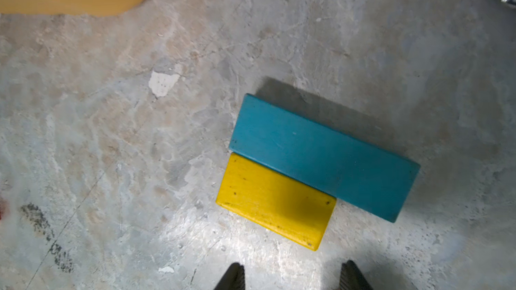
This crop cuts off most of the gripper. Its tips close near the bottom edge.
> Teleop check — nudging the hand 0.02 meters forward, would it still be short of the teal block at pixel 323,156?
Yes.
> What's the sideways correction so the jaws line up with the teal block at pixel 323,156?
Should be 0.018 meters to the right.
